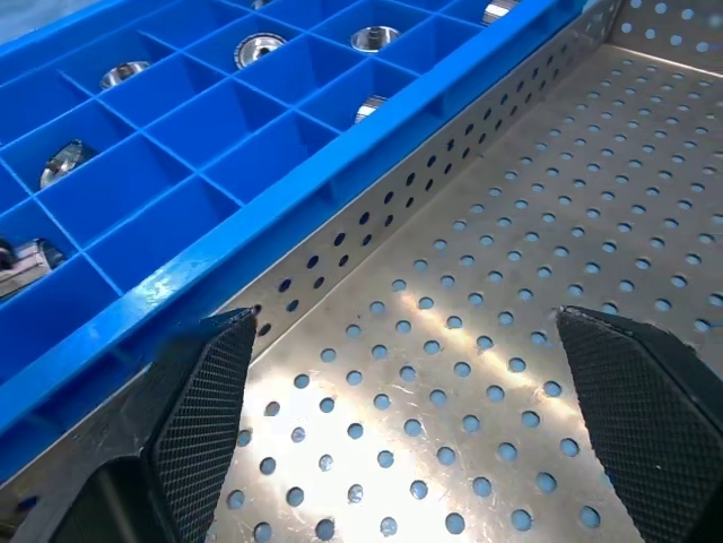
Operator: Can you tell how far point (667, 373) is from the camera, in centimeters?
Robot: about 6.8cm
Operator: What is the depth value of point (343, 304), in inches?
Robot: about 8.6in
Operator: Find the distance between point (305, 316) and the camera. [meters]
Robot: about 0.216m
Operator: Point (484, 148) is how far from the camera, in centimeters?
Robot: about 26.8cm
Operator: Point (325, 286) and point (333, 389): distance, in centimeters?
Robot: about 5.0cm
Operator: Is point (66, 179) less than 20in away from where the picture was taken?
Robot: yes
